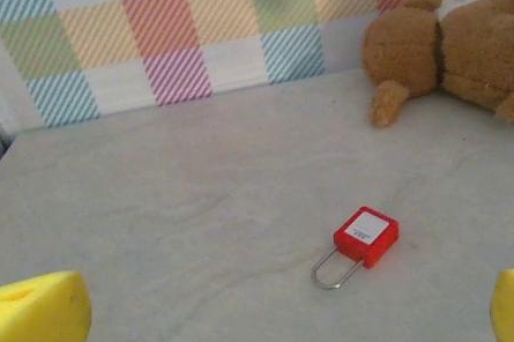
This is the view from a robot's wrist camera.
Operator: If the image is split into two equal columns numbered 0 and 1 from the right, which holds the red padlock, column 0 or column 1?
Robot: column 0
Operator: Would a sideways shift to the camera's right take the gripper away from or toward the red padlock?
Robot: toward
